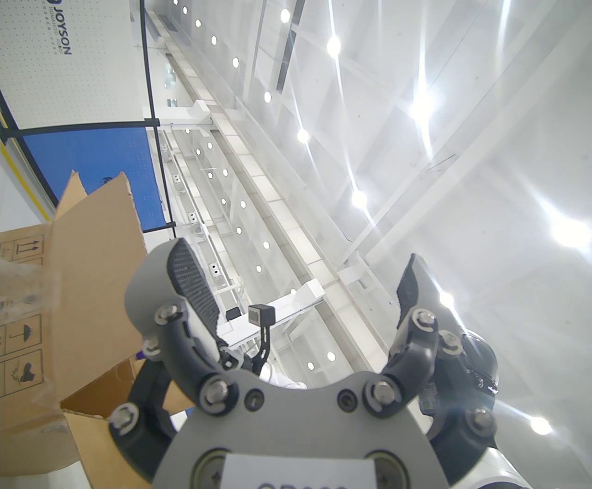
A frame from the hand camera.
> Give me the direct distance from the surface at (502, 306) to the surface at (80, 40).
~4.50 m
> how far is the surface at (508, 130) from the surface at (166, 215) in real life
~3.82 m
> what depth is the surface at (134, 370) at
~0.43 m
> If you measured straight from the surface at (89, 34) to the surface at (134, 370) with a ruler, what would you get?
~2.22 m
